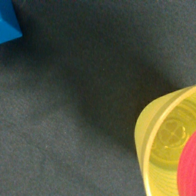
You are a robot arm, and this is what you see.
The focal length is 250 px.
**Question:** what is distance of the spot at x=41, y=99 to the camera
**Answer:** 190 mm.

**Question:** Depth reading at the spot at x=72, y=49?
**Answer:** 189 mm.

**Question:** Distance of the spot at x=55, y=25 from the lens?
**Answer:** 189 mm.

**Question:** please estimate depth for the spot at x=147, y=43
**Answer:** 187 mm.

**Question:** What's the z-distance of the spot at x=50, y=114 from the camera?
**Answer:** 190 mm.

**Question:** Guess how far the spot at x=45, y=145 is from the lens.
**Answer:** 190 mm.

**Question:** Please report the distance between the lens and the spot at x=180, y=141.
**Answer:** 183 mm.

